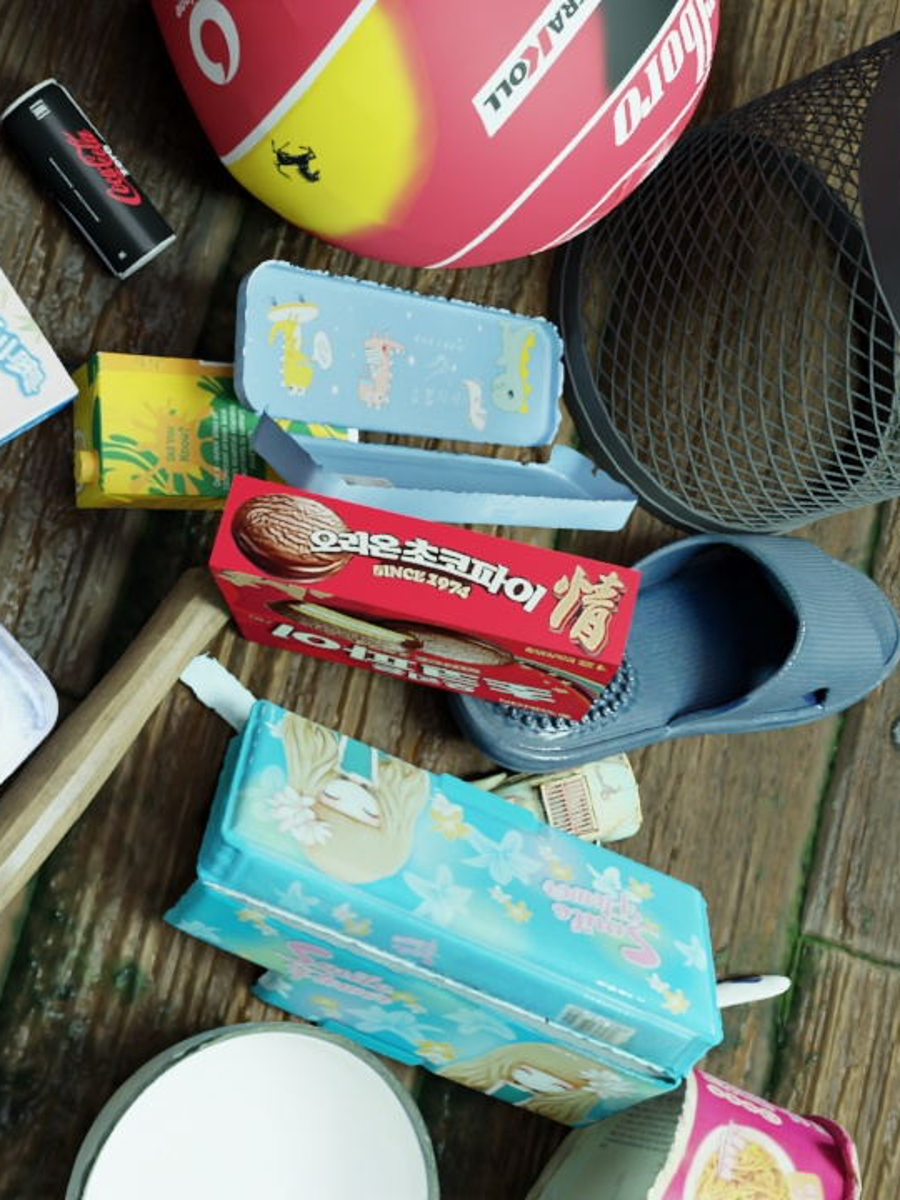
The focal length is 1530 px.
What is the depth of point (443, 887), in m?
0.614
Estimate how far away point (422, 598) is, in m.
0.599
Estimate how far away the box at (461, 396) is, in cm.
67.6
